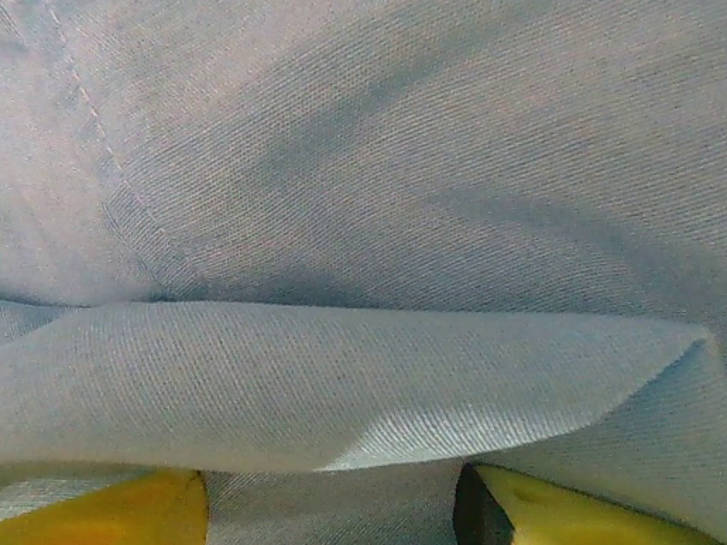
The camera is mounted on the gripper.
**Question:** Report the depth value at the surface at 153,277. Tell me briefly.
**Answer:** Depth: 10.5 cm.

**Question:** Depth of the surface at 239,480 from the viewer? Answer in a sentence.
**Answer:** It's 9.2 cm away.

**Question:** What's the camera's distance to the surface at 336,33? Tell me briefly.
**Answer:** Somewhere near 9.2 cm.

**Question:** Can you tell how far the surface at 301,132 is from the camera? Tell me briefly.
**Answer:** About 9.6 cm from the camera.

